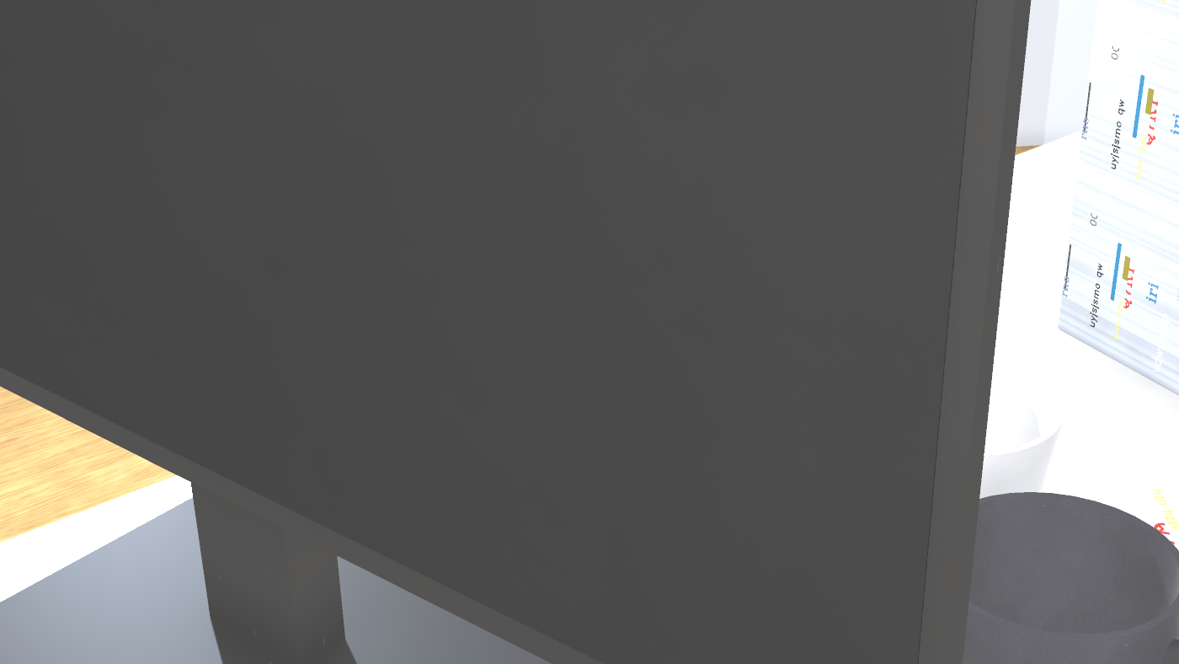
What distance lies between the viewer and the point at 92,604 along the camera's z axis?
28.54 inches

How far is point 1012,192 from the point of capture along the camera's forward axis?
113.7cm

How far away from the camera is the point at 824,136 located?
0.41 metres

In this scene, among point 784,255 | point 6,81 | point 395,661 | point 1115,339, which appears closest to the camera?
point 784,255

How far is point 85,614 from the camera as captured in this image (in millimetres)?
719

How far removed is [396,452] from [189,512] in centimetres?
25.0

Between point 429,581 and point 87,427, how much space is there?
0.640ft

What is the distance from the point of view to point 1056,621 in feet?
2.18

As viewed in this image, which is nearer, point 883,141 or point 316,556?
point 883,141

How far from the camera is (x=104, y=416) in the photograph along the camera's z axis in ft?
2.26

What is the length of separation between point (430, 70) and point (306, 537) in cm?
21.0

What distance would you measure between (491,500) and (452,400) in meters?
0.04

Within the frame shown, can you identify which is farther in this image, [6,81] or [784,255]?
[6,81]

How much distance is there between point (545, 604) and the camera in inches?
21.70

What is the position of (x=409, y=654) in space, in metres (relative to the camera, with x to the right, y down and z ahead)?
(-0.073, 0.130, 0.691)

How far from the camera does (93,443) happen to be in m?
2.44

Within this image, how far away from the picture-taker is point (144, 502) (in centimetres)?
81.4

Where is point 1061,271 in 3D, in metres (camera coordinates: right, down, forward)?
(0.283, -0.036, 1.026)

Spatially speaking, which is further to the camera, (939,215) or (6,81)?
(6,81)

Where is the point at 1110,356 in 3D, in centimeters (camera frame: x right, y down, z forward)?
(28.3, 1.3, 92.7)

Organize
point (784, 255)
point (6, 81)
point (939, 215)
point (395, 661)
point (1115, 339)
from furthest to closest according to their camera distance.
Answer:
1. point (1115, 339)
2. point (395, 661)
3. point (6, 81)
4. point (784, 255)
5. point (939, 215)

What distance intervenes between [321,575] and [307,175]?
19.7 cm

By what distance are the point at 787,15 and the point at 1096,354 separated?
57.8 cm
